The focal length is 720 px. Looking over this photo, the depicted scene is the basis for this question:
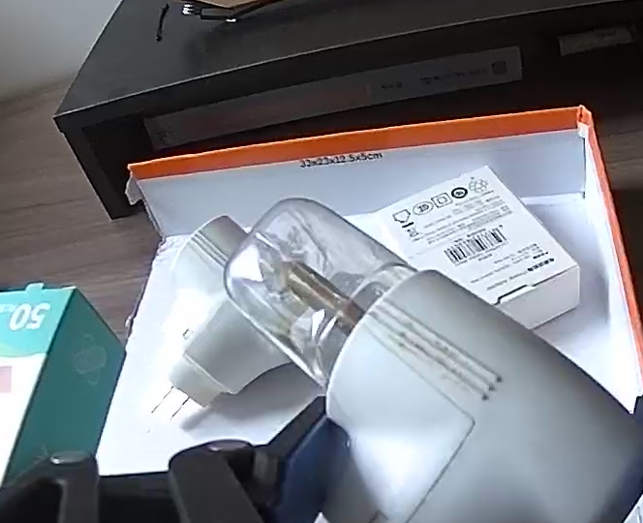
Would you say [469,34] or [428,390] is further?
[469,34]

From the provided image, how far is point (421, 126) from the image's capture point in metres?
0.324

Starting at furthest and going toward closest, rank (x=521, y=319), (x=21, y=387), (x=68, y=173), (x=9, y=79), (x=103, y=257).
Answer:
(x=9, y=79) > (x=68, y=173) > (x=103, y=257) > (x=521, y=319) > (x=21, y=387)

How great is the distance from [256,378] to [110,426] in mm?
73

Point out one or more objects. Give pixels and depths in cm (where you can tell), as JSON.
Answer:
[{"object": "open box", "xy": [385, 144], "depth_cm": 33.1}, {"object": "grey plug adapter", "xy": [216, 323], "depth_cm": 28.0}, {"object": "clear glass bottle", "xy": [311, 278]}, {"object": "small white carton", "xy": [482, 251], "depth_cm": 28.8}]

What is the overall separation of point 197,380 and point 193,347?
14mm

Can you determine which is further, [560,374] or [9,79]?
[9,79]

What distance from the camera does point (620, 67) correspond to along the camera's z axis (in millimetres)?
398

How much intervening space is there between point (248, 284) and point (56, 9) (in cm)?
51.4

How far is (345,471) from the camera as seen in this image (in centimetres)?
11.9

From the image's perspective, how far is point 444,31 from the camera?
1.101 ft

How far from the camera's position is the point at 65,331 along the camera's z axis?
18.3cm

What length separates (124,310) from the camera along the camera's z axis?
1.207 feet

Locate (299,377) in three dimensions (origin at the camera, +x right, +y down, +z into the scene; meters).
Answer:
(-0.010, 0.048, 0.302)

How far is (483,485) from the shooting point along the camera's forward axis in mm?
105

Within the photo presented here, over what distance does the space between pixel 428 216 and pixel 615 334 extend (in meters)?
0.095

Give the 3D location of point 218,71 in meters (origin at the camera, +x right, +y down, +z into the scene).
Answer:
(-0.055, -0.095, 0.360)

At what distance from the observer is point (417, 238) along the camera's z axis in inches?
11.89
